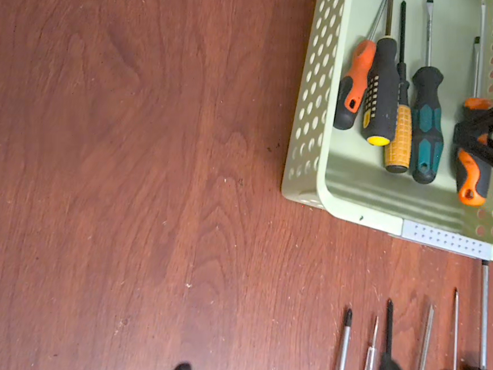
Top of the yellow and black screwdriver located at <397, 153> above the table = 2.2 cm
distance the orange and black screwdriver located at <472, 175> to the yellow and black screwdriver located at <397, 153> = 7.9 cm
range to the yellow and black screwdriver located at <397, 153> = 33.2 cm
